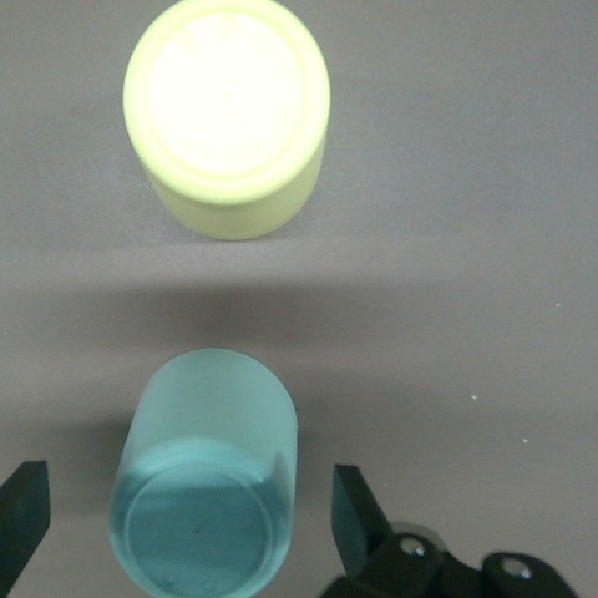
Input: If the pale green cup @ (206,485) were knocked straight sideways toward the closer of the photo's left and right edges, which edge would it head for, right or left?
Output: Left.
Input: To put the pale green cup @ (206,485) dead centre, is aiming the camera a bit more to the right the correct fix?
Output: No.
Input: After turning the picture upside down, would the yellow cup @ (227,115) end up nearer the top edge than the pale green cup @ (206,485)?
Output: No.
